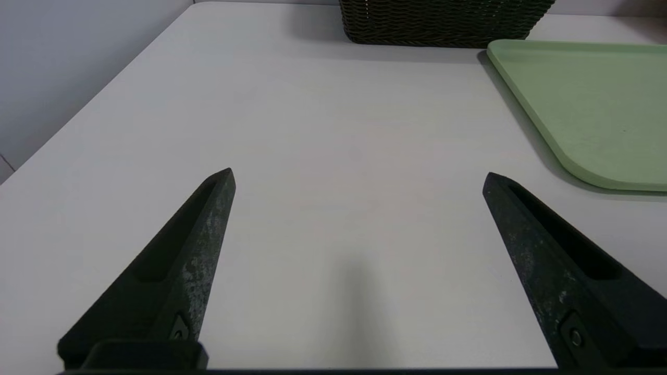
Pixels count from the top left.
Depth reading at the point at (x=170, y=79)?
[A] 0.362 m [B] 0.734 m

[A]

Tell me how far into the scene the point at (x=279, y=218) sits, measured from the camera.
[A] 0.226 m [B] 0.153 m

[A]

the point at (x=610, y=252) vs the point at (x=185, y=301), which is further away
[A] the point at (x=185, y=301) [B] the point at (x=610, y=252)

[B]

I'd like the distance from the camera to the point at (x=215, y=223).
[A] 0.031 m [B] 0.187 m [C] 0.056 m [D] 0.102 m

[D]

